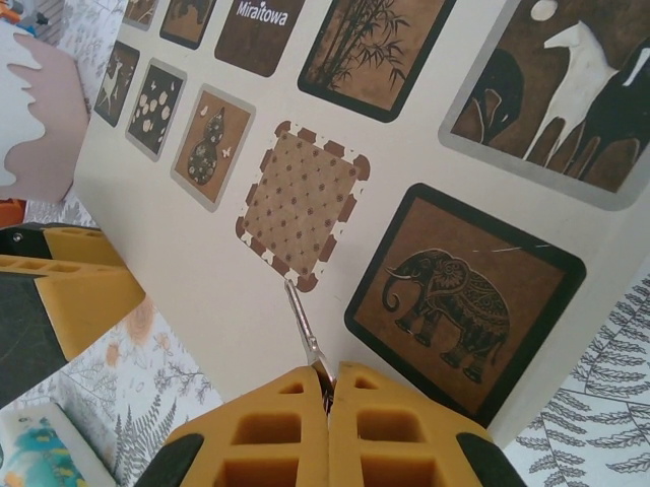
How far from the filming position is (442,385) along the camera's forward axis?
0.081m

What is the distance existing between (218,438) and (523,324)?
0.056m

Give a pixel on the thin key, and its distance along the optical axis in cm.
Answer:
[304,320], 10.1 cm

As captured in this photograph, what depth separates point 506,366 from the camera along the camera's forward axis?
0.074m

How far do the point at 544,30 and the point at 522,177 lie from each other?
2.8cm

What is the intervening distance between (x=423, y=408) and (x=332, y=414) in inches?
0.65

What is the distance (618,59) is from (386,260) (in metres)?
0.056

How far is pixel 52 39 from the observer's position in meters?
0.614

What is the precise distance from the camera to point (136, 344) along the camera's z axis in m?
0.325

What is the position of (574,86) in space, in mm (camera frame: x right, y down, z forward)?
(44, -28, 71)

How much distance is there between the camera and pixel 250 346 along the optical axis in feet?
0.385

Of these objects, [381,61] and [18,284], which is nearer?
[381,61]

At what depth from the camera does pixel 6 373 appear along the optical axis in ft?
0.499

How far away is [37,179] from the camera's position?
1.400 feet

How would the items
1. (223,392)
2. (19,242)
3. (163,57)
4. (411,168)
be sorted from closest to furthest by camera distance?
(411,168) < (223,392) < (163,57) < (19,242)

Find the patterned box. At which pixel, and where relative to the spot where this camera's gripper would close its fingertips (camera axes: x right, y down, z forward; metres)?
(202, 293), offset (-0.042, -0.017, 0.041)

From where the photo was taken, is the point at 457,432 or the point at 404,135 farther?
the point at 404,135

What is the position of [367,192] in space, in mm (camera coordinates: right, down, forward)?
(10, -12, 96)

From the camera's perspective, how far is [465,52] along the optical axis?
0.084 metres
